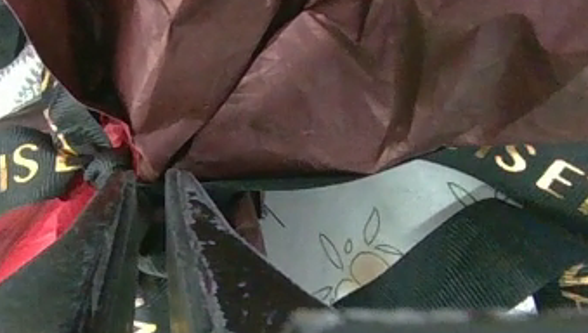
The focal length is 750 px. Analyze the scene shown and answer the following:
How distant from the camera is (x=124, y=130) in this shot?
15.6 cm

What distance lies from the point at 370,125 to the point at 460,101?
19 mm

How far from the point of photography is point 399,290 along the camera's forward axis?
19.5 cm

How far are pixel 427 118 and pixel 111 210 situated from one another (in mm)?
68

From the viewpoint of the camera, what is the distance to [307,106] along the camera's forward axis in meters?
0.159

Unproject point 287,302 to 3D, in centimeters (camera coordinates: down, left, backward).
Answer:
(1.5, 0.1, -8.4)

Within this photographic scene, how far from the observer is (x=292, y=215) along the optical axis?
0.227 metres

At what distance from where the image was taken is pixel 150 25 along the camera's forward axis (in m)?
0.136

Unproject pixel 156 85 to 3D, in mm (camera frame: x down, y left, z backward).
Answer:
(-16, 27, -144)

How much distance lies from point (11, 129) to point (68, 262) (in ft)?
0.281

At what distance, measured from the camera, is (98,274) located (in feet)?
0.298

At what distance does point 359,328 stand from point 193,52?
11.2 centimetres

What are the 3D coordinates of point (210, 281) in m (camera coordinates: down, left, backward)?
(0.014, 0.010, -0.090)

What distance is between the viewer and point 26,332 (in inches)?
2.75

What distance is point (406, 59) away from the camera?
0.150 meters

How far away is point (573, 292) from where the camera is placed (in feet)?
0.627

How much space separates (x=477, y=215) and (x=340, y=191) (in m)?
0.039

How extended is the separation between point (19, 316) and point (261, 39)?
89 millimetres
